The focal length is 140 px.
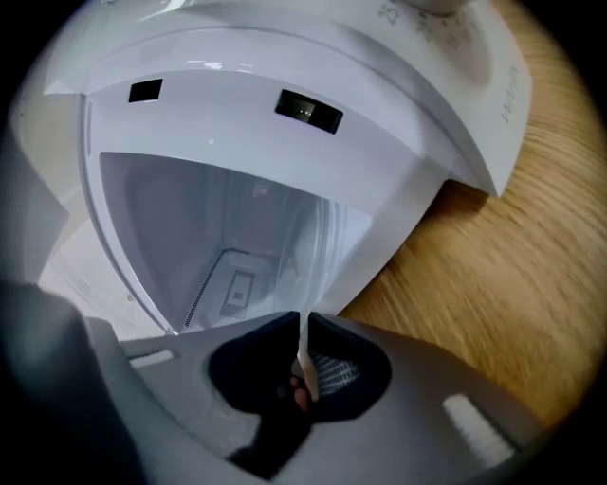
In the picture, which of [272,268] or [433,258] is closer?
[433,258]

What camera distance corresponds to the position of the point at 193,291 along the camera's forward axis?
25.3 centimetres

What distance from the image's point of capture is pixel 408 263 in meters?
0.095

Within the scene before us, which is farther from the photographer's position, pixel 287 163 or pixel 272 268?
pixel 272 268

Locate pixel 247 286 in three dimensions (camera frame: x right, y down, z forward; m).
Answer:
(-0.153, 0.126, 0.365)

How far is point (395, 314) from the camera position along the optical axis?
0.093m

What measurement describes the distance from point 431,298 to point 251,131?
0.439ft

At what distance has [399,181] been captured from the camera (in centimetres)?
6.1

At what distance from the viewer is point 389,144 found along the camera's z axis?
0.051 meters

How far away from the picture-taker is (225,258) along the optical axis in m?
0.391

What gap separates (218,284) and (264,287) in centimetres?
12.1

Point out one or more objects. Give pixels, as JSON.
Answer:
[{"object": "plate", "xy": [318, 250]}]

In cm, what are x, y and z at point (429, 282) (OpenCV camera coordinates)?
(8.4, 2.8, 7.5)

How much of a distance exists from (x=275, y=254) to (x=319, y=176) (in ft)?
1.389

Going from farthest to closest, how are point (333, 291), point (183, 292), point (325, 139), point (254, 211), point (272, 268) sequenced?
point (272, 268), point (254, 211), point (183, 292), point (333, 291), point (325, 139)

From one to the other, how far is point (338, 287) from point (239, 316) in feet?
0.951

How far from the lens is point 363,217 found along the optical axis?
0.264ft

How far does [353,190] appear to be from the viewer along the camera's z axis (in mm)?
64
